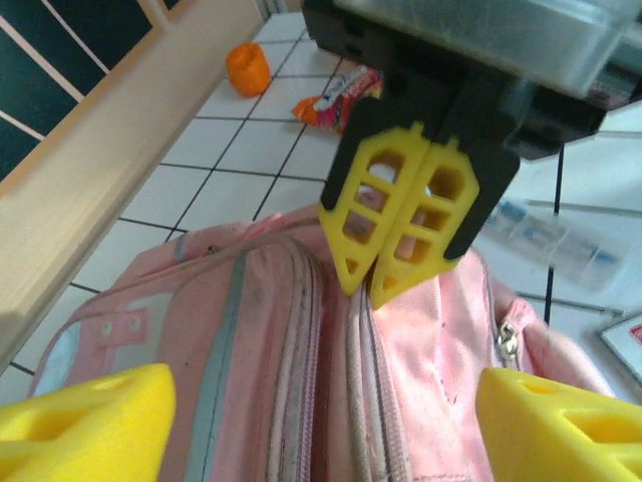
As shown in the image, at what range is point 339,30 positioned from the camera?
120 mm

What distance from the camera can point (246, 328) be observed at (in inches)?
6.86

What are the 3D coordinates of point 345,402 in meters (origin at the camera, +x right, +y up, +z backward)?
(0.009, -0.051, -0.128)

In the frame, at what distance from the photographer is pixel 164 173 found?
551mm

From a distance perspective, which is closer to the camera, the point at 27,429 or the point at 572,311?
the point at 27,429

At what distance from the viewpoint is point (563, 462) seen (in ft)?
0.209

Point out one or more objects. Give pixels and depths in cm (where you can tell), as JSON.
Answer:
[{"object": "snack packet", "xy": [336, 95], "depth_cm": 49.0}, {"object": "orange cup", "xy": [248, 68], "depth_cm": 56.5}, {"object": "clear case", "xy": [552, 236]}]

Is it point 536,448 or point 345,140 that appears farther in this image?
point 345,140

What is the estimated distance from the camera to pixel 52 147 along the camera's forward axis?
0.469 metres

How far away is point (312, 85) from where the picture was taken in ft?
1.897

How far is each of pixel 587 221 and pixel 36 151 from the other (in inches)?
22.85

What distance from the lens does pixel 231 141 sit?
0.553 meters

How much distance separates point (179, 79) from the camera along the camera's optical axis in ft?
2.041

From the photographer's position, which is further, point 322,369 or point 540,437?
point 322,369

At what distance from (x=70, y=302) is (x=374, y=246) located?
448mm

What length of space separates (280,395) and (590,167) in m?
0.386

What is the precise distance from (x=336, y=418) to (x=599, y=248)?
0.309m

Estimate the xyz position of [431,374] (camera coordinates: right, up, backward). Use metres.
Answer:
(0.044, -0.051, -0.155)
